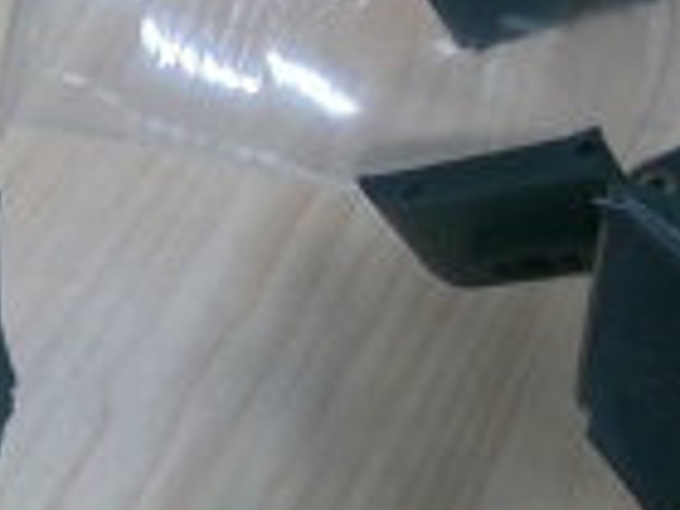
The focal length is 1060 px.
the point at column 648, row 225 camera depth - 0.097 m
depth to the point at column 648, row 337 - 0.097 m
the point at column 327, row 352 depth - 0.254 m
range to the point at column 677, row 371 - 0.093 m
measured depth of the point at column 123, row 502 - 0.228 m
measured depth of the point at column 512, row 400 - 0.250 m
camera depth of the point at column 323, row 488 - 0.233 m
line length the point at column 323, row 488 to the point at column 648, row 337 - 0.146 m
